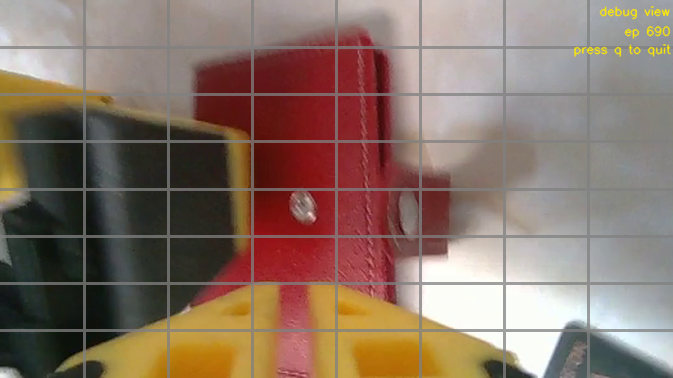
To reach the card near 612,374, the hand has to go right.
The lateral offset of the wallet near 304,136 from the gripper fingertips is 0.4 cm right.
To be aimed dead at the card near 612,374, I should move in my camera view down.
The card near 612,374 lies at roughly 11.8 cm from the camera.
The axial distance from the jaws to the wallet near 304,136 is 7.1 cm.
